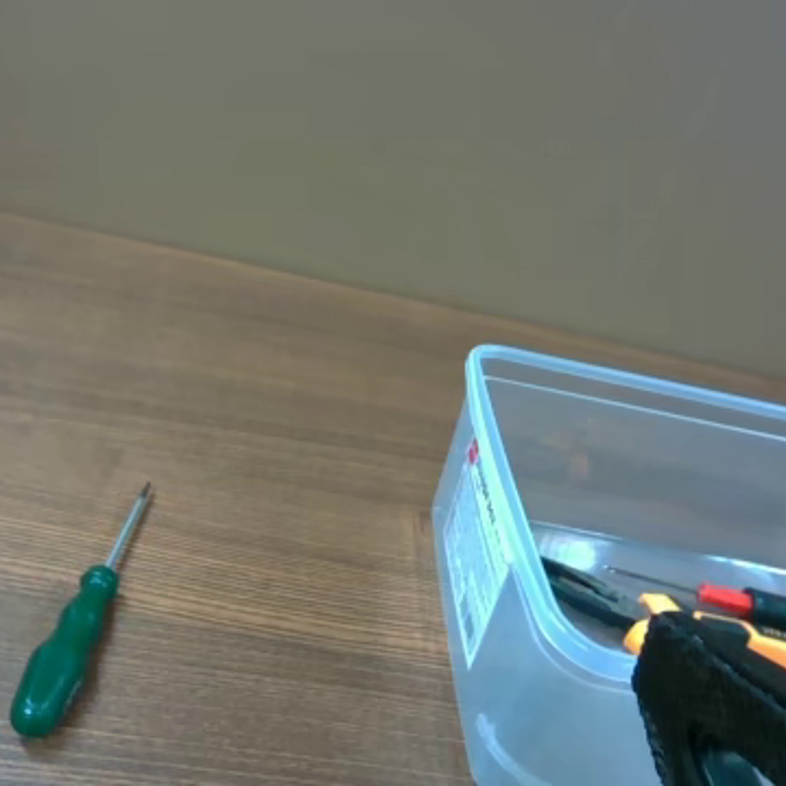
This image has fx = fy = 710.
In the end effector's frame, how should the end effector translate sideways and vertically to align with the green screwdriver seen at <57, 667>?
left 8.8 centimeters, down 12.4 centimeters
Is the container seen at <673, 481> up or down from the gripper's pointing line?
down
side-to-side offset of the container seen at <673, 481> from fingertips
right 19.3 centimeters
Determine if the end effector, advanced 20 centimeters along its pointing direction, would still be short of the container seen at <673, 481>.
yes
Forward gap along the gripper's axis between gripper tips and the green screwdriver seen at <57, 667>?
about 11.1 centimeters
